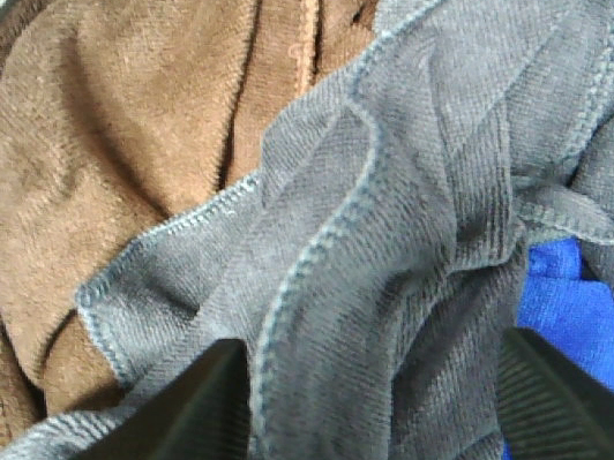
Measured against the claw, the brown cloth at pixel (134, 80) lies left.
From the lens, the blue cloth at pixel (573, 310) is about 0.172 metres away.
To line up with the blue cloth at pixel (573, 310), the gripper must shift right.
